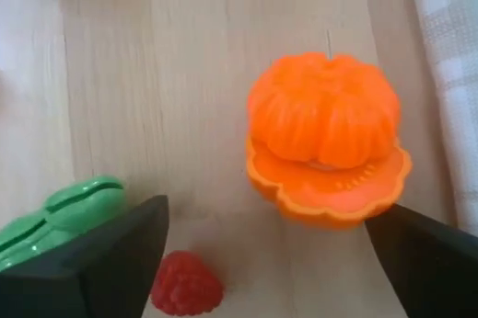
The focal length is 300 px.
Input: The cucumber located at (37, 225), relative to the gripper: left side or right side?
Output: Left for the cucumber located at (37, 225).
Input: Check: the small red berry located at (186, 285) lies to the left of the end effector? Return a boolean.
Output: True
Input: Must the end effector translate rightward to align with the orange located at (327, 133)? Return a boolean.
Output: True
